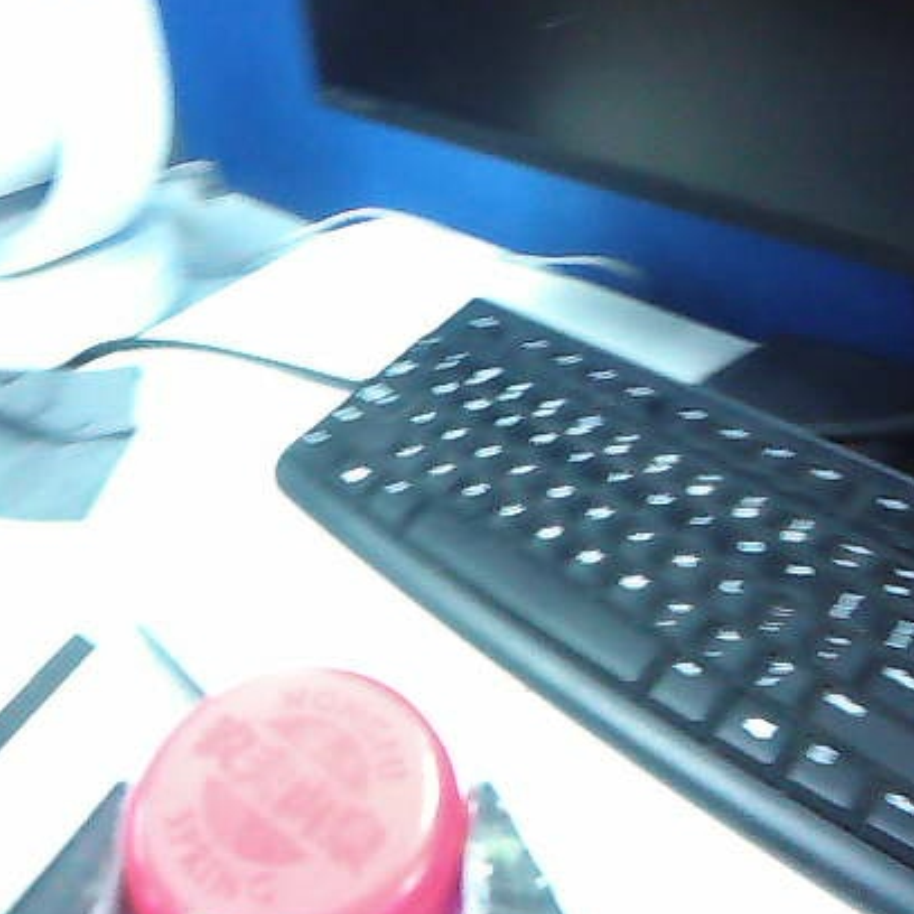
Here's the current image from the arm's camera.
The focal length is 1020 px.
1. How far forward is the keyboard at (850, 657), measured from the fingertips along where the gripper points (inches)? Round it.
around 7in
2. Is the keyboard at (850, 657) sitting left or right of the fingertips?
right
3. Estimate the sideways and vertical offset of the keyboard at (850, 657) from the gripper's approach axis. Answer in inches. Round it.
6in right / 7in down
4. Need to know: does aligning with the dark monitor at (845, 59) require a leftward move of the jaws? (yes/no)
no
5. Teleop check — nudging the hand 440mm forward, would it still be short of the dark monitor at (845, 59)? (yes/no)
no
